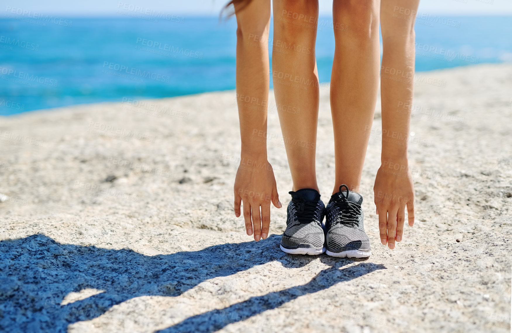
Prompt: Give me the depth of point (287, 57). Use m.
Response: 0.989

Prompt: If I drew a straight line from the shoe sole at (349, 254) to the pair of sneakers at (331, 232), how long would it be in m?
Response: 0.057

Prompt: Check which of the black sneaker at (346, 226) and point (464, 206) is farther from the camera.
Response: point (464, 206)

Prompt: How much distance separates the camera from the pair of sneakers in m?
Response: 0.976

